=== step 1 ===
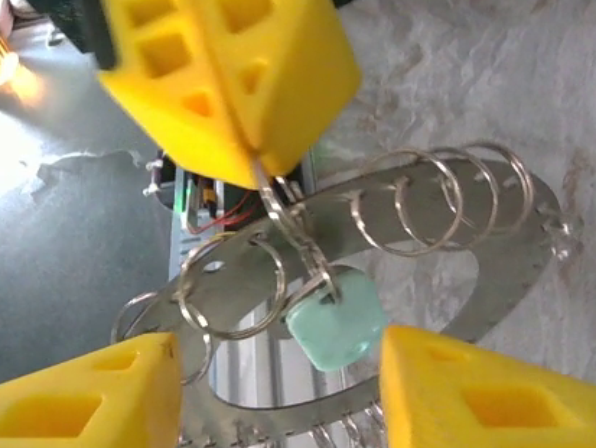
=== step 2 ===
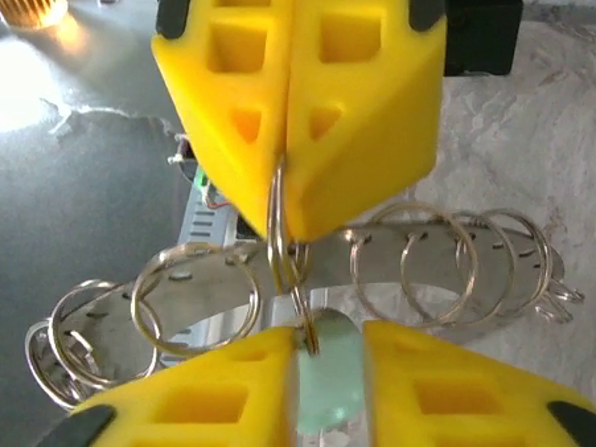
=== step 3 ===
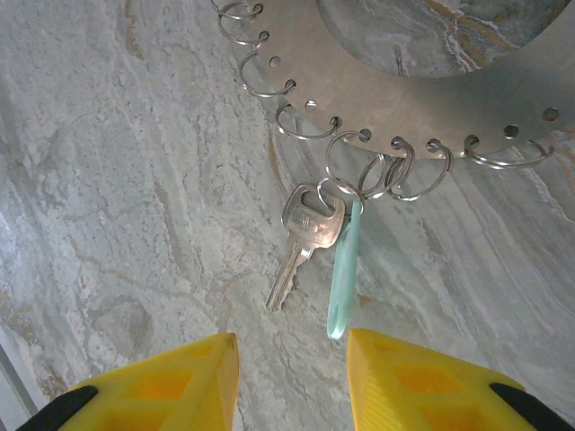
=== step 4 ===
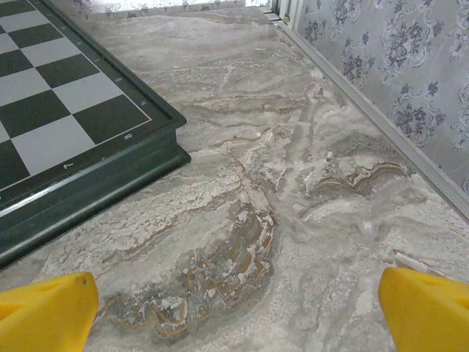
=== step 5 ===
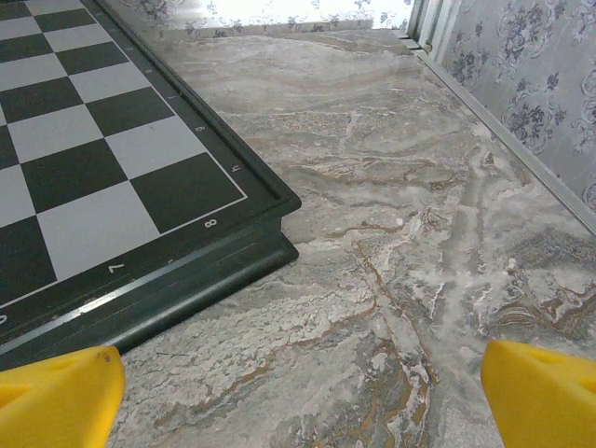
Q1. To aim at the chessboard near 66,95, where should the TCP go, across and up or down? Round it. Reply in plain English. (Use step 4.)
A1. Getting the TCP in line with the chessboard near 66,95 takes 13cm left and 4cm up.

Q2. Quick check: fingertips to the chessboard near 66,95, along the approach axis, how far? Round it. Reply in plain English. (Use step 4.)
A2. Only counting the approach direction, the chessboard near 66,95 is forward of the fingertip plane by 15cm.

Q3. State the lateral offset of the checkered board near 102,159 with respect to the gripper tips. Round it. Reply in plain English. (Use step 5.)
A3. The sideways correction needed to align the end effector with the checkered board near 102,159 is 10cm left.

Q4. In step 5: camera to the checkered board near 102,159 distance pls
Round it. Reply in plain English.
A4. From where the picture was taken, the checkered board near 102,159 is about 18cm away.

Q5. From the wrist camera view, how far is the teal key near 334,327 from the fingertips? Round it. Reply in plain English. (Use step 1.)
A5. Measured at the fingertips, my distance to the teal key near 334,327 is 3cm.

